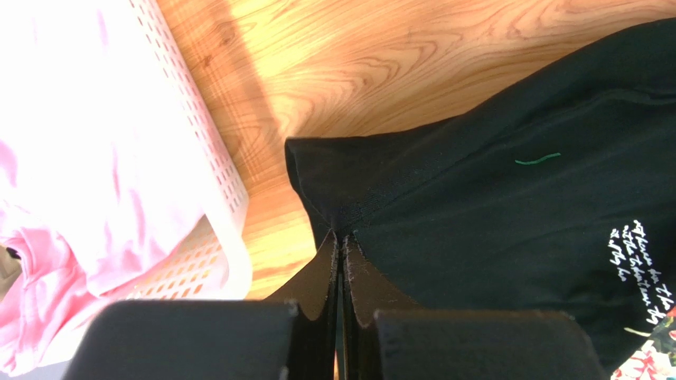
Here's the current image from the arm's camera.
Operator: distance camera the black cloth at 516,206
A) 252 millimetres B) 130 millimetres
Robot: A)
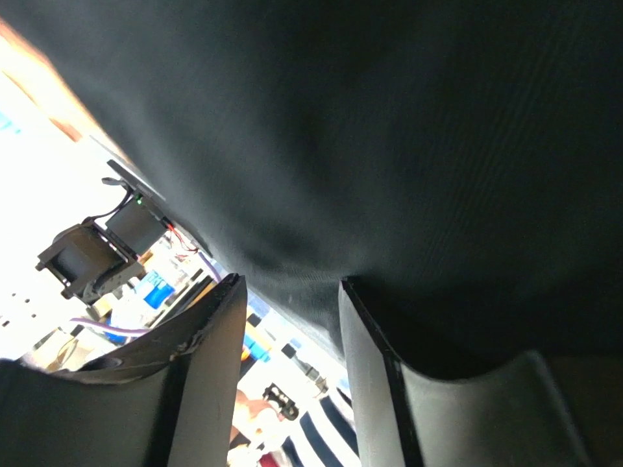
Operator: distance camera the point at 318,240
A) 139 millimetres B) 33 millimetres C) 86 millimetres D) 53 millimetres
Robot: A)
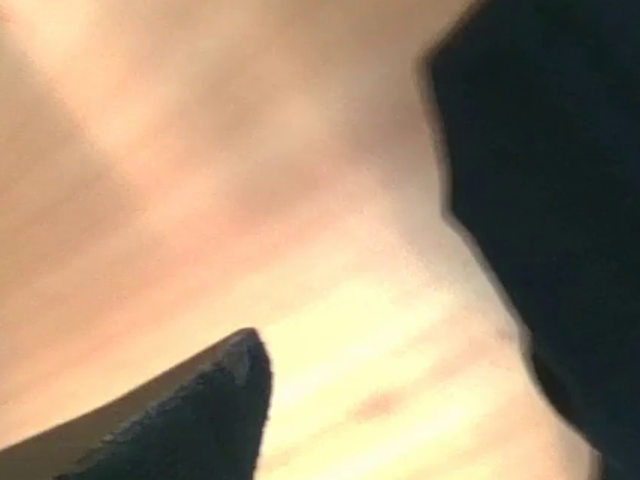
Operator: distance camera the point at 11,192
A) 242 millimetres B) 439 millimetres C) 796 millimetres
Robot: A)
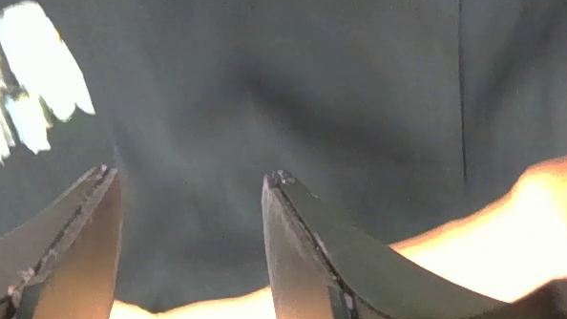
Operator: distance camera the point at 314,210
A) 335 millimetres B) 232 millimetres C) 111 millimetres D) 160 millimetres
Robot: C)
